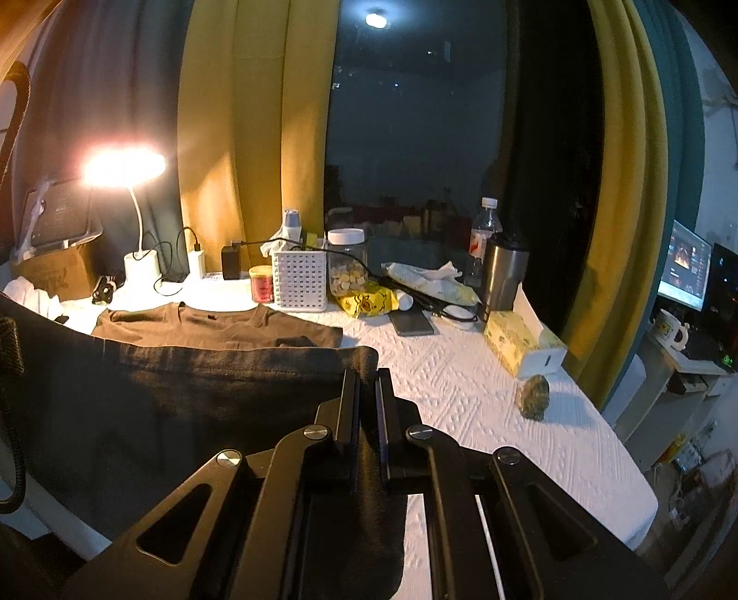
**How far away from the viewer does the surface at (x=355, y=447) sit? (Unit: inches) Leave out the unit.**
2.9

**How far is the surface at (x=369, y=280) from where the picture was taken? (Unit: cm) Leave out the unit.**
53.7

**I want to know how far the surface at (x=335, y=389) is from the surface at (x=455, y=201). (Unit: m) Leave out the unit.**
0.800

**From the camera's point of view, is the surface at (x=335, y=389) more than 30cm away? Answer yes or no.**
no

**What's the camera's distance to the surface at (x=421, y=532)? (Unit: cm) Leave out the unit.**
17.6

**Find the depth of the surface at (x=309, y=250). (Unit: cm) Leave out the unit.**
48.0

